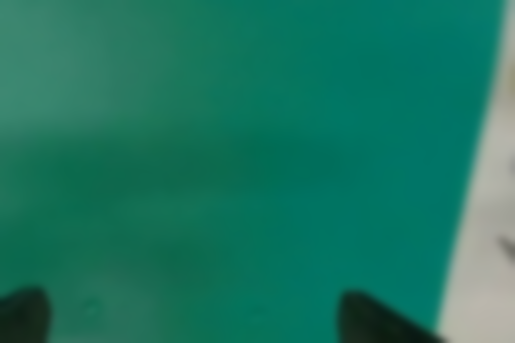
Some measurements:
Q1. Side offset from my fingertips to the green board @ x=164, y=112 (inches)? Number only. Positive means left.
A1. 0.7

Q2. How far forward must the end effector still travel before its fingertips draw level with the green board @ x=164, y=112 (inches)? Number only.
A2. 5.2

